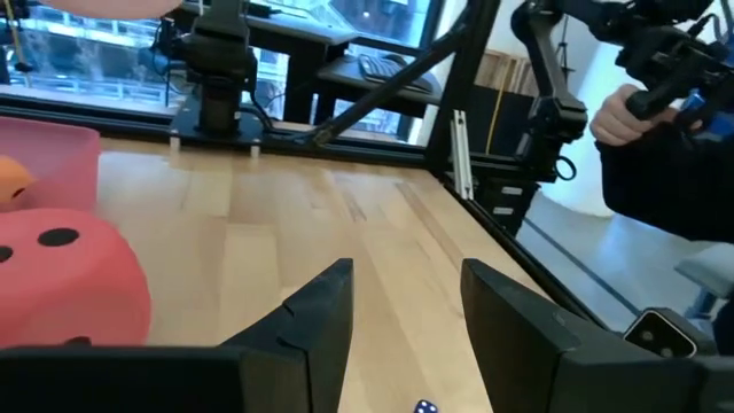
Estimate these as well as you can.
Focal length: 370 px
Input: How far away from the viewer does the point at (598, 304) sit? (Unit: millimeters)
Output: Around 1962 millimeters.
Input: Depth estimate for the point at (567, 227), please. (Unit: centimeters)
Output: I'd estimate 280.3 centimeters.
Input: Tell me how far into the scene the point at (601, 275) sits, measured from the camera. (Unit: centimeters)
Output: 225.7 centimeters from the camera.
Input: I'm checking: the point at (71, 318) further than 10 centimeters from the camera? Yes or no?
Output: Yes.
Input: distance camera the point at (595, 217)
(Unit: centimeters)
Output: It's roughly 314.3 centimeters from the lens.
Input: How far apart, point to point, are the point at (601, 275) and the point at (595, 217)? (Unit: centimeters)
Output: Somewhere around 107.5 centimeters.
